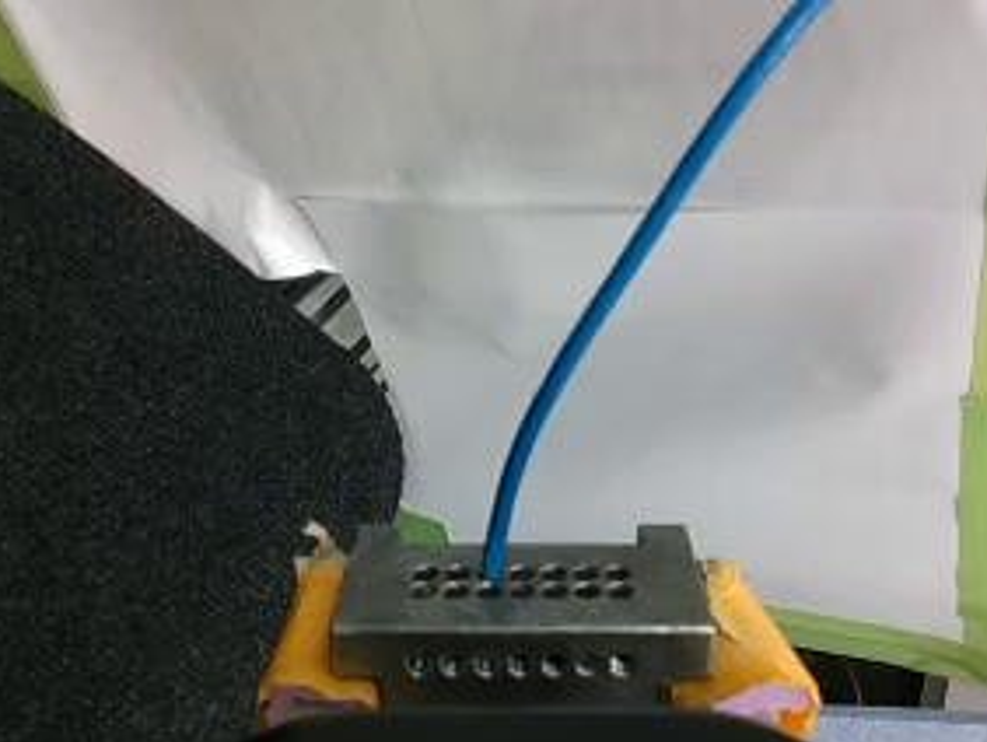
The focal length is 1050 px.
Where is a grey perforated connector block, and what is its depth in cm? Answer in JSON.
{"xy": [586, 631], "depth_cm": 11.2}
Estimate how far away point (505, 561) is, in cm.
12.5
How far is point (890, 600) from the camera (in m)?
0.418
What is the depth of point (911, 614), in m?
0.419
